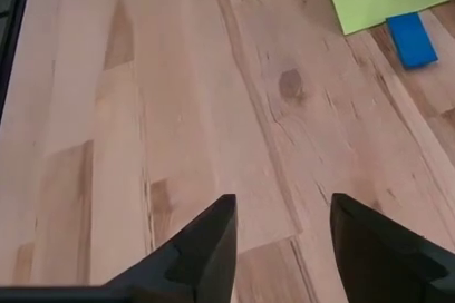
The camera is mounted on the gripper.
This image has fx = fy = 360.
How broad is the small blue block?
2.1 centimetres
